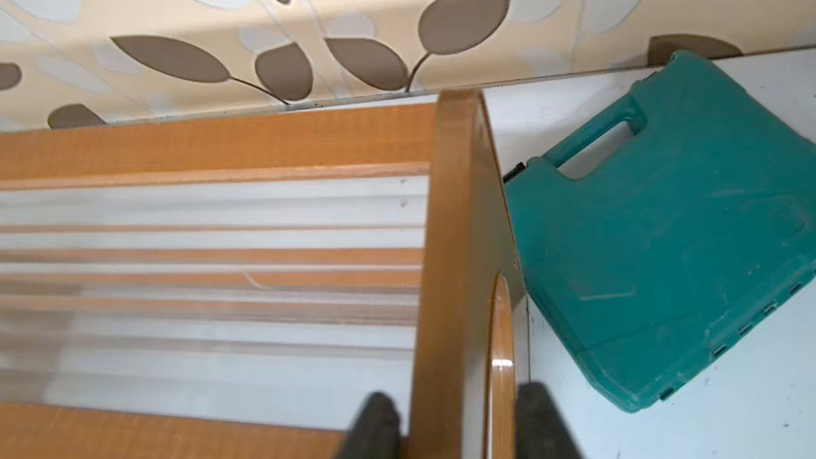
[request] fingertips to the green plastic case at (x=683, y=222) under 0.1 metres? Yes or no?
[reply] no
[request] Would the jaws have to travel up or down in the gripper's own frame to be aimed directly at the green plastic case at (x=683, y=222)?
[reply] down
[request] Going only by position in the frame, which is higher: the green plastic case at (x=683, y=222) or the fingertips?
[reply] the green plastic case at (x=683, y=222)
